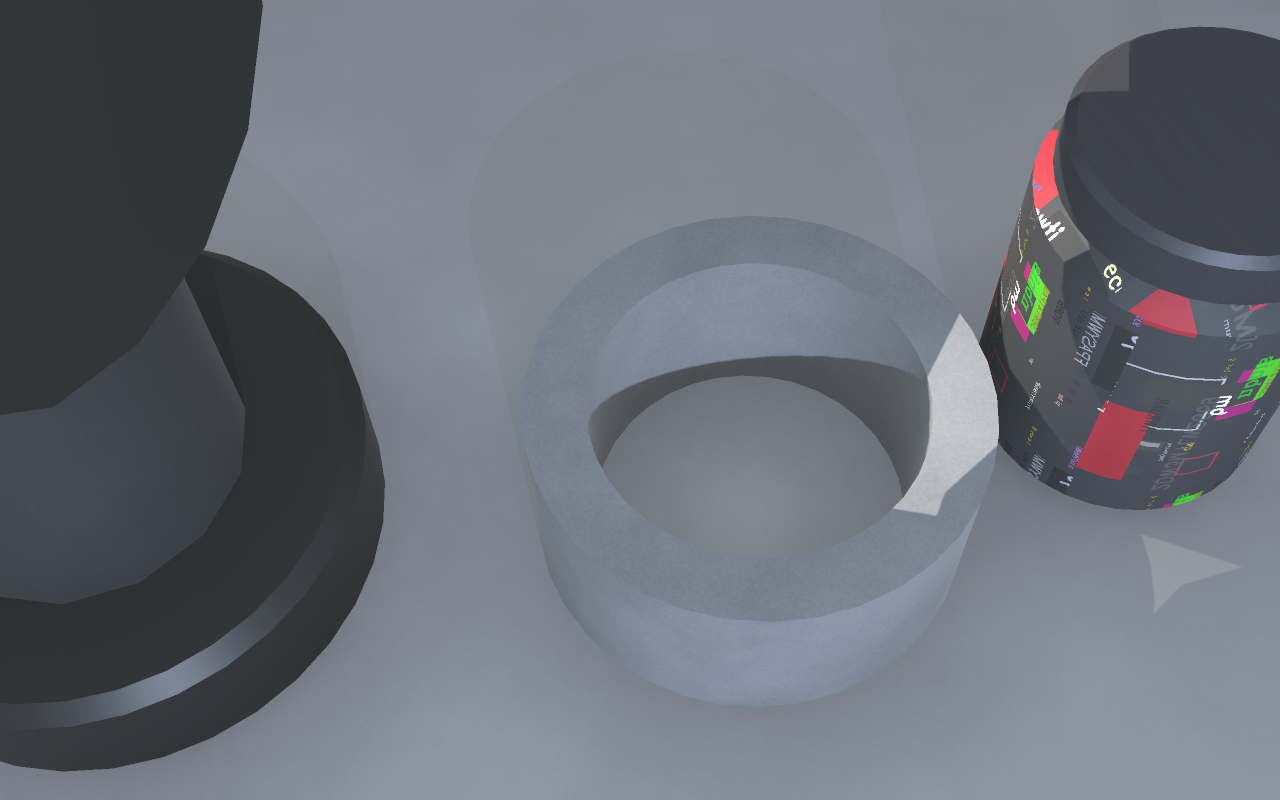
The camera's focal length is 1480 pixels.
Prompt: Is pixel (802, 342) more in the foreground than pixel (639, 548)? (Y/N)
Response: N

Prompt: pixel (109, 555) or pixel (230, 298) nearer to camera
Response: pixel (109, 555)

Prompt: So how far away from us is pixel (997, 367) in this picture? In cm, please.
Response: about 35.4 cm

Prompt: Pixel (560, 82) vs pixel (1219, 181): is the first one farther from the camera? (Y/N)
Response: Y

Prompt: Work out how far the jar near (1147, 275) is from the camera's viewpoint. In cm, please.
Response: about 29.2 cm

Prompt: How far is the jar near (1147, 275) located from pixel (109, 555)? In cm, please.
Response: about 21.8 cm

